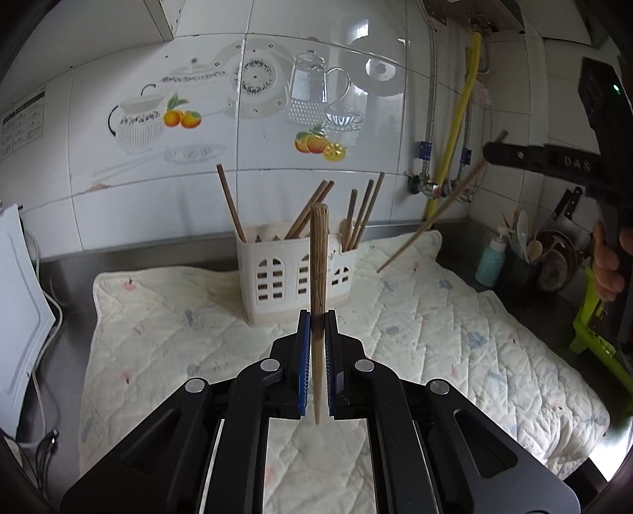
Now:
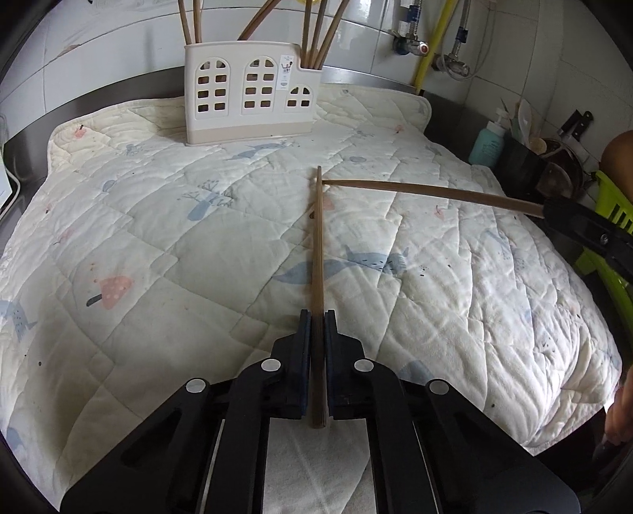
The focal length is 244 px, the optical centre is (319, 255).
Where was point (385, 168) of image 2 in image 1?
[413, 334]
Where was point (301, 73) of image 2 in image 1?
[342, 257]
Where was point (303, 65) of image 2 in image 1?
[344, 250]
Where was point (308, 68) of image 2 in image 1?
[347, 251]
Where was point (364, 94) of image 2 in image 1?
[387, 245]
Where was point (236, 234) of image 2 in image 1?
[331, 429]
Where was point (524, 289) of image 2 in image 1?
[513, 409]
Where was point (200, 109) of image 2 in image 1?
[260, 298]
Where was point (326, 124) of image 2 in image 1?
[358, 280]
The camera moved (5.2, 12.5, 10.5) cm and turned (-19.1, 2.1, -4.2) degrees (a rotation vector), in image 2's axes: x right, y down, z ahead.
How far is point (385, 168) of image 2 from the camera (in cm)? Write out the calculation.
Match in image 1: (413, 334)
Lens distortion: too large to triangulate
Estimated depth ≈ 29.1 cm
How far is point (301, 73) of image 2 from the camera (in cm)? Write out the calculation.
Match in image 1: (342, 257)
Lens distortion: too large to triangulate
Estimated depth ≈ 26.3 cm
